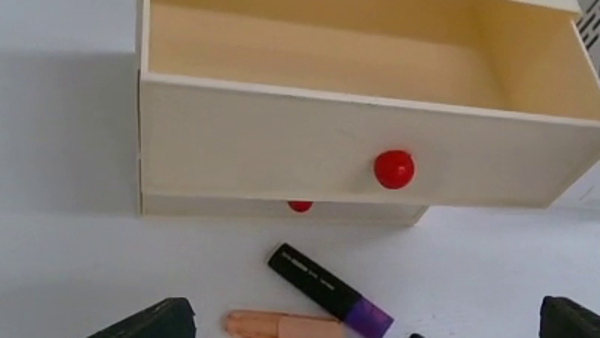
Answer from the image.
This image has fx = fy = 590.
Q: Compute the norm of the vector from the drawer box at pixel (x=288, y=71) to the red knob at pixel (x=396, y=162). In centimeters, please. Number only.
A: 9.8
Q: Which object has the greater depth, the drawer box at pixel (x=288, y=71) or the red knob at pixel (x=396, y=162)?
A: drawer box
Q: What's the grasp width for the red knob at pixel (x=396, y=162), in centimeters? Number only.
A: 1.9
